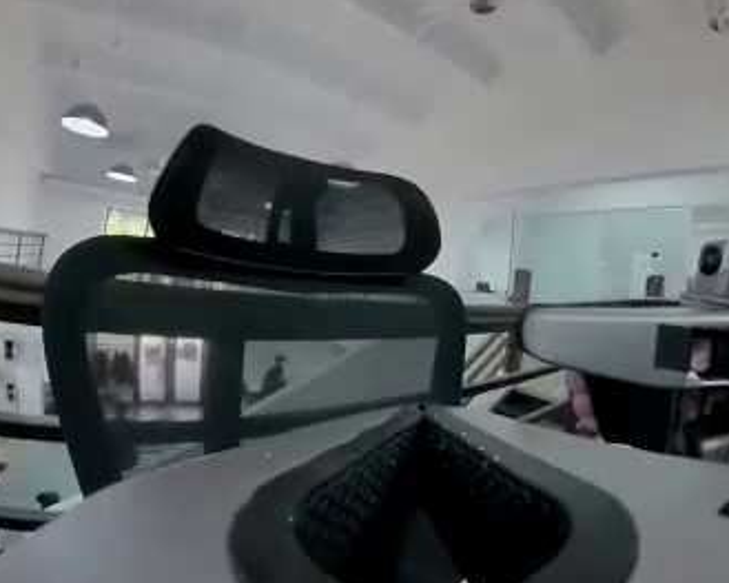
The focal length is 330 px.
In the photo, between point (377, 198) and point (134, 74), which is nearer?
point (377, 198)

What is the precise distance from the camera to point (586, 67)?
2.51 metres

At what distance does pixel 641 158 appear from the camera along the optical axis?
224.5 cm

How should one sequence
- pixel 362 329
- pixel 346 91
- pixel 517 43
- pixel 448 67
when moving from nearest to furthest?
1. pixel 362 329
2. pixel 517 43
3. pixel 448 67
4. pixel 346 91

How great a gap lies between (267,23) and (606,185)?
3977 millimetres

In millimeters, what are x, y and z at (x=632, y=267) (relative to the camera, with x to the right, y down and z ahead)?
(3614, -223, 3681)

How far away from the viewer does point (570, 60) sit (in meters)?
2.66

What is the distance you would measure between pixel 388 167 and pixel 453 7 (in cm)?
282.8

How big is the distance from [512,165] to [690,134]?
190.5 cm

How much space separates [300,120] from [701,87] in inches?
197.96

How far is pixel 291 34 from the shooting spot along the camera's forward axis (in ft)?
9.94

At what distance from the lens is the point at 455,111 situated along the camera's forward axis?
4.03 m

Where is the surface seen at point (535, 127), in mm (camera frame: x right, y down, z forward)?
(1883, -1810, 3120)

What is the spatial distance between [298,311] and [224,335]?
3.51 inches

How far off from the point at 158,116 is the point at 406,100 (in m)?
3.88

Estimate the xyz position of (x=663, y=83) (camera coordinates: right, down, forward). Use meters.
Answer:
(2.670, -1.817, 1.914)

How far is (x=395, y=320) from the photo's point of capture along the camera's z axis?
48.0 centimetres

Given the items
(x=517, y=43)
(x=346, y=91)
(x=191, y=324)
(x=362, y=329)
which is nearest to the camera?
(x=191, y=324)

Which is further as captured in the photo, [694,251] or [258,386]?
[694,251]

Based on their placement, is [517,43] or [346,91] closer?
[517,43]

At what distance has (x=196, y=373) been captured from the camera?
338mm

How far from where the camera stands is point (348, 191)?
0.45 meters

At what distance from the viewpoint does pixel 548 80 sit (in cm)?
288.4
